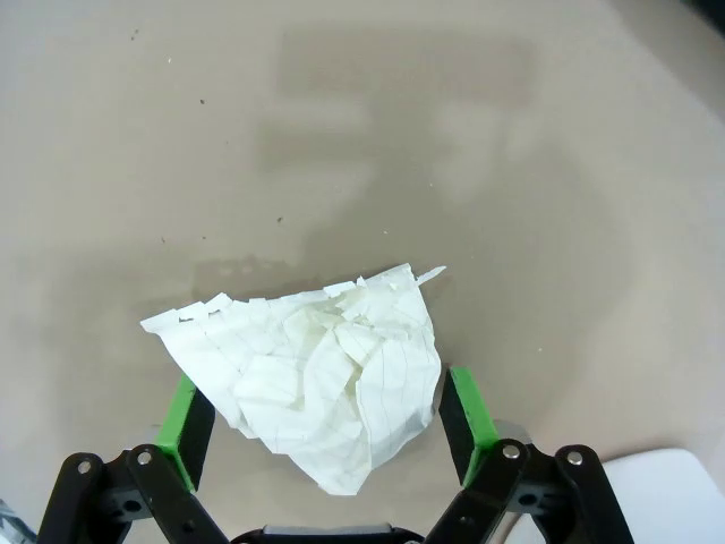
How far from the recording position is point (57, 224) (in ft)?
0.421

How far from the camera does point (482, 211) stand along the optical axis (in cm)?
12.3

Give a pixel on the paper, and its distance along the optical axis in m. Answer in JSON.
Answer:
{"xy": [323, 357], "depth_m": 0.110}

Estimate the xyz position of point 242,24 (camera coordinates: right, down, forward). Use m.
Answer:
(-0.036, -0.078, 0.103)

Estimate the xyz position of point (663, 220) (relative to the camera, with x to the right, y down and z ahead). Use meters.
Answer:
(0.110, -0.023, 0.121)

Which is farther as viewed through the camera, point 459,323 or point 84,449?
point 84,449

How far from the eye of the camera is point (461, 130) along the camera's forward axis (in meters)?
0.114

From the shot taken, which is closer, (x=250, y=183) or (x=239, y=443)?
(x=250, y=183)

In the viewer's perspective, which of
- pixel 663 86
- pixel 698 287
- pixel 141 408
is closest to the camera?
pixel 663 86

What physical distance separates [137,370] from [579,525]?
0.539 feet

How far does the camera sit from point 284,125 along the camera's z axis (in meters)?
0.115

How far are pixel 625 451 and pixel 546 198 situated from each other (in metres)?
0.140

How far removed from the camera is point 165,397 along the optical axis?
0.156m

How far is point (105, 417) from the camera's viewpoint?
165 mm

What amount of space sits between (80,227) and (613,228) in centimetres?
19.3

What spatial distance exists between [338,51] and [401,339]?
0.280 feet

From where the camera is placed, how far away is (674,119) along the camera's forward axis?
10.7 cm

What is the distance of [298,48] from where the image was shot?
0.348 feet
